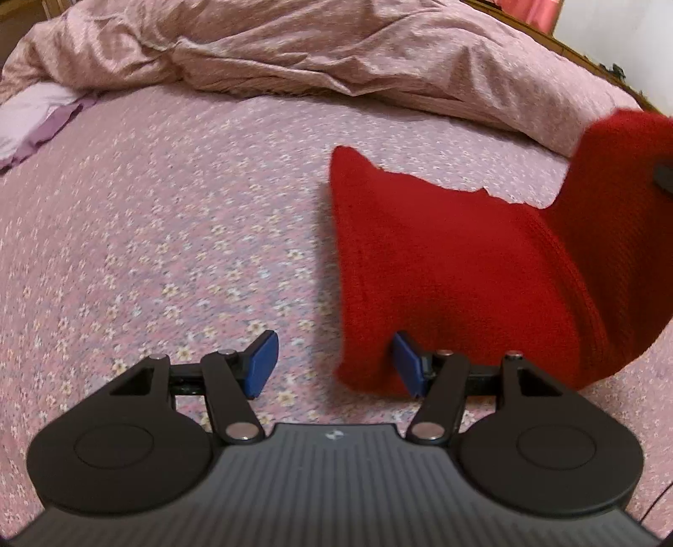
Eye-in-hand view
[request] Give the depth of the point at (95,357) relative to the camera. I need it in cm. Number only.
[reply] 16.2
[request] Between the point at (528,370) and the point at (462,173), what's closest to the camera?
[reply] point at (528,370)
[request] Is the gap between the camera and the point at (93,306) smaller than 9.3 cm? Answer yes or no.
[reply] no
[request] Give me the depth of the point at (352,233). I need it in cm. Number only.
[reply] 20.6
